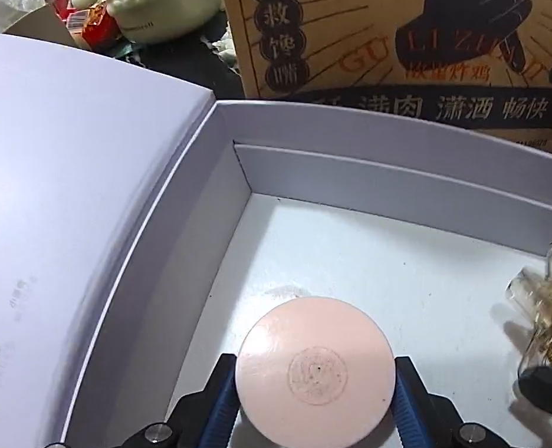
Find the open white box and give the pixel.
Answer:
(430, 148)

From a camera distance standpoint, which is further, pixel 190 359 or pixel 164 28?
pixel 164 28

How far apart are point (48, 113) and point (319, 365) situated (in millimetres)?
137

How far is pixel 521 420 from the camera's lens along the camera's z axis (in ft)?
0.322

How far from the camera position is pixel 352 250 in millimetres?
149

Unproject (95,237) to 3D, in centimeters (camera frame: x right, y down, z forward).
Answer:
(-5.9, 0.3, 10.8)

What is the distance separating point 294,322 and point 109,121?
100mm

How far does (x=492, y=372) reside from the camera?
11.1cm

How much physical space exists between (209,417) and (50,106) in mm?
129

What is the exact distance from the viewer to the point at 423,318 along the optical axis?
0.128 metres

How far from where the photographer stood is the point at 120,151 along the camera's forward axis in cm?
12.1

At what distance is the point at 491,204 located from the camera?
12.3 centimetres

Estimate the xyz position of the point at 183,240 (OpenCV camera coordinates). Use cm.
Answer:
(-3.5, 0.6, 13.5)

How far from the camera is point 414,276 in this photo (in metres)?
0.137

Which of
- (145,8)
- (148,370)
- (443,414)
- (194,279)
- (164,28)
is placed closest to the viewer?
(443,414)

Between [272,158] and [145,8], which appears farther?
[145,8]

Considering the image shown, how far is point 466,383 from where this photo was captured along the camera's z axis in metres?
0.112

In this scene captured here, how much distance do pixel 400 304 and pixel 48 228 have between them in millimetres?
132

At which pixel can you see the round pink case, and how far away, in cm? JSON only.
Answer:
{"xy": [315, 379], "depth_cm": 9.6}
